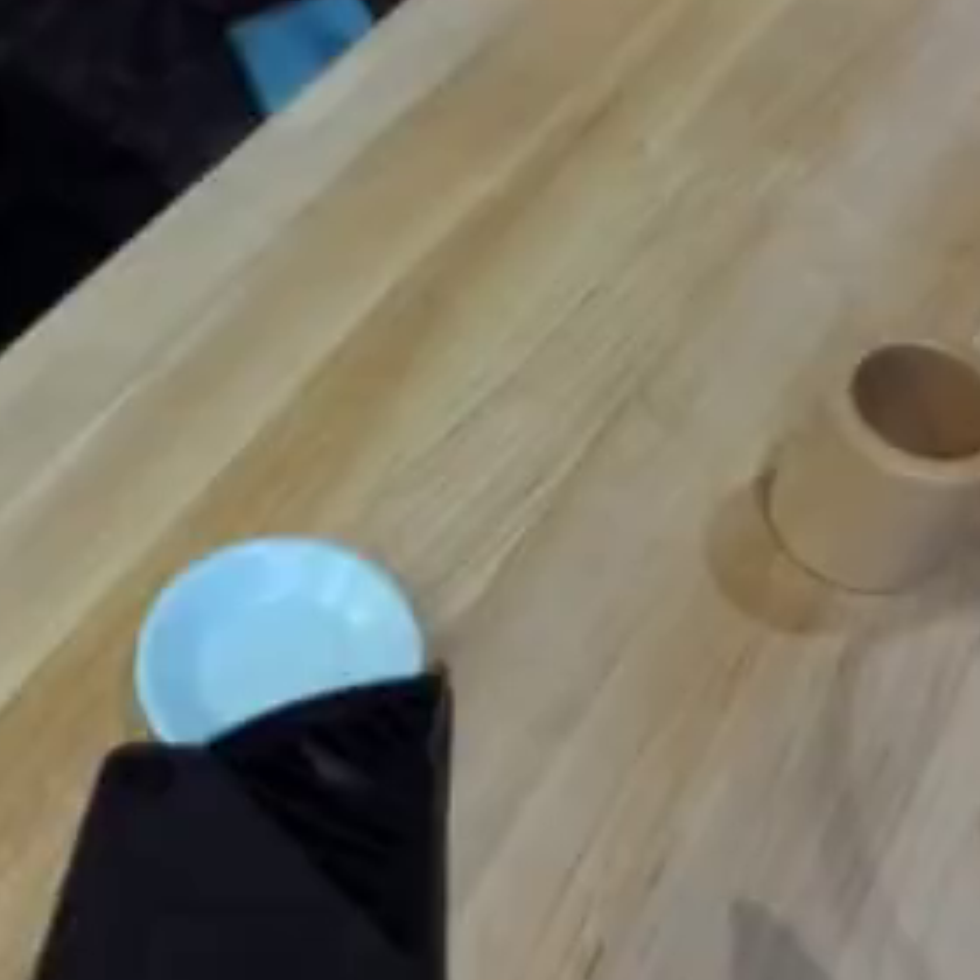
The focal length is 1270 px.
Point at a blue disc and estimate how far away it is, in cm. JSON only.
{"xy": [274, 631], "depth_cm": 37.2}
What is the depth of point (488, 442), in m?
0.419
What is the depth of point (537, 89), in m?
0.513
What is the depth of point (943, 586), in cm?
40.4
